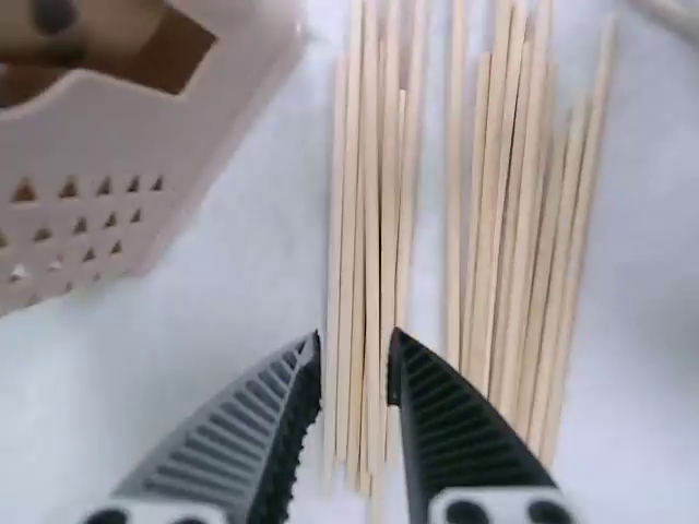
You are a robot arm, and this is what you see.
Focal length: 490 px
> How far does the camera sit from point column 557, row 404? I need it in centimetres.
roughly 22 centimetres
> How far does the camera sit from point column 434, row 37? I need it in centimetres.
roughly 21 centimetres
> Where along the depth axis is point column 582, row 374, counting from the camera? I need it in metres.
roughly 0.22 metres
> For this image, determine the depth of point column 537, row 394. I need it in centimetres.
roughly 22 centimetres
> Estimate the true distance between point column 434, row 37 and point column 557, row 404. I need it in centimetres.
roughly 17 centimetres
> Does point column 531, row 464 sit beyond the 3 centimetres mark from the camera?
yes
